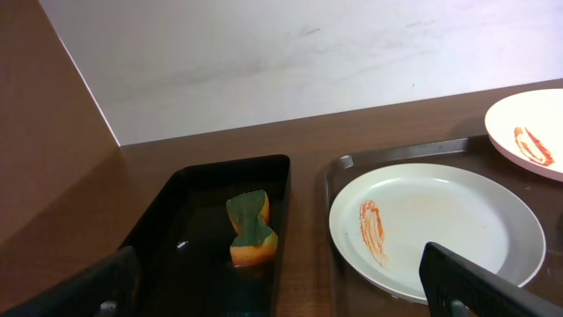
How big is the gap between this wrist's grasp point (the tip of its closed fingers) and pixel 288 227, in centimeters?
25.5

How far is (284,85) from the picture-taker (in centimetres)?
59.4

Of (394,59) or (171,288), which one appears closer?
(171,288)

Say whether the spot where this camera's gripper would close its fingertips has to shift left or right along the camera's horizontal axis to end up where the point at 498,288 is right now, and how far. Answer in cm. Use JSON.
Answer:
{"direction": "right", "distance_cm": 5.0}

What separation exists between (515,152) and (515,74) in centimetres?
29.9

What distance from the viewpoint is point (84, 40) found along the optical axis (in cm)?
59.2

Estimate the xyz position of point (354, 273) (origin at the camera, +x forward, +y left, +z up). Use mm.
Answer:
(273, -70, -109)

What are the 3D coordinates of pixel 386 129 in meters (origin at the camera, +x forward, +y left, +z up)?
(0.498, -0.183, 0.053)

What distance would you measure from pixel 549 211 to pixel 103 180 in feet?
2.278

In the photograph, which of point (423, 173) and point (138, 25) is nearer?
point (423, 173)

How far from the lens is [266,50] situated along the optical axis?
1.841 feet

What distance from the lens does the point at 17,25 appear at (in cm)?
52.0

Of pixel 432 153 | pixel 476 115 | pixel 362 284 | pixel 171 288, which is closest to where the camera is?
pixel 362 284

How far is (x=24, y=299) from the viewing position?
0.341m

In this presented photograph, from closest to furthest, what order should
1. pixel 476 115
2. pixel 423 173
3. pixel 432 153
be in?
1. pixel 423 173
2. pixel 432 153
3. pixel 476 115

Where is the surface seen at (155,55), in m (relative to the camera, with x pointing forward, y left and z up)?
(0.592, 0.264, 0.215)

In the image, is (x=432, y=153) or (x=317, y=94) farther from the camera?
(x=317, y=94)

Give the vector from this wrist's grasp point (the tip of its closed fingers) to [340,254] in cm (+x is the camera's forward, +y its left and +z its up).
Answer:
(20.0, -6.2, -6.5)

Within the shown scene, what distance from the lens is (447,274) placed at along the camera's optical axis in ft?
0.264

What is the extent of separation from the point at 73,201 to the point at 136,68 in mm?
296

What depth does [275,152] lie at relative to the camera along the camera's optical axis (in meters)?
0.514

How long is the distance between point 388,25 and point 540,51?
274 millimetres

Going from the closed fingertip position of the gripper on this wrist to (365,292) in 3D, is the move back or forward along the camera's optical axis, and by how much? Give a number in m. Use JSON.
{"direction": "forward", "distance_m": 0.159}

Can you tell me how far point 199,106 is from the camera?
641mm

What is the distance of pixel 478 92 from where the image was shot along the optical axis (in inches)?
21.46

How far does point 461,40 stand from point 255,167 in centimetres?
43.7

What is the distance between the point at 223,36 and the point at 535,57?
1.897ft
